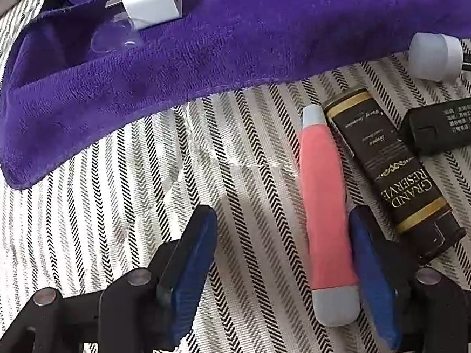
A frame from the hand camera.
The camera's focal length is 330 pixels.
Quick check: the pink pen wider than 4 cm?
No.

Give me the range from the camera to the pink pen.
12.4 cm.

